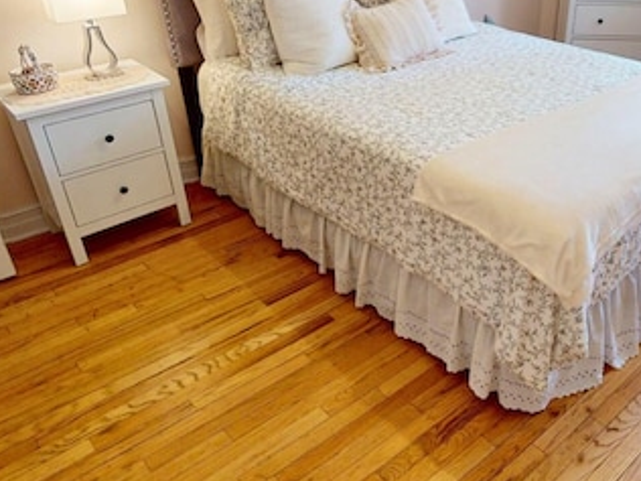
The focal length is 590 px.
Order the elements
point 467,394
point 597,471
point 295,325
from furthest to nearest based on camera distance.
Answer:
point 295,325
point 467,394
point 597,471

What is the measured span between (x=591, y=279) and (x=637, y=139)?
0.54 meters

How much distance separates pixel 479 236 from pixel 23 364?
1.55 meters

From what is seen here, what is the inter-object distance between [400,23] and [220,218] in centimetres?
119

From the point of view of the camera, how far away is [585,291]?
1350mm

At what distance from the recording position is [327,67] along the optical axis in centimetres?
240

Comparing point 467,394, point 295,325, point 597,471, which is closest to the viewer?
point 597,471

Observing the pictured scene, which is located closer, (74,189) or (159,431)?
(159,431)

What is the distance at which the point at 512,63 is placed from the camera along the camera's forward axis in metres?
2.35

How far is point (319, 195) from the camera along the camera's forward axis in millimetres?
2136

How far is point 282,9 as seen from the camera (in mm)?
2353

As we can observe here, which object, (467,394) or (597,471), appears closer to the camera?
(597,471)

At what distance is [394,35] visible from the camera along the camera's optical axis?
7.85 ft

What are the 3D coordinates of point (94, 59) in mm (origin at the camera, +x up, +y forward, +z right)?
(766, 2660, -925)

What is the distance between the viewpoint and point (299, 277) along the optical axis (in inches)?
94.2

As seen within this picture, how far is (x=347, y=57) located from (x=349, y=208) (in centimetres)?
79

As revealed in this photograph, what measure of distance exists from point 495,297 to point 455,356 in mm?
327

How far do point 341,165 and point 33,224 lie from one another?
154cm

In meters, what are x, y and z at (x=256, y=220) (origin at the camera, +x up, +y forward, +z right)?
(0.09, 2.71, -0.26)

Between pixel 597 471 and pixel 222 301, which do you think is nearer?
pixel 597 471

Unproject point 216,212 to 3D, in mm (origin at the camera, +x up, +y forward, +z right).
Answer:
(139, 2880, -463)

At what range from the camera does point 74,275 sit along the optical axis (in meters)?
2.55

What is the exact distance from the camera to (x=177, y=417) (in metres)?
1.89
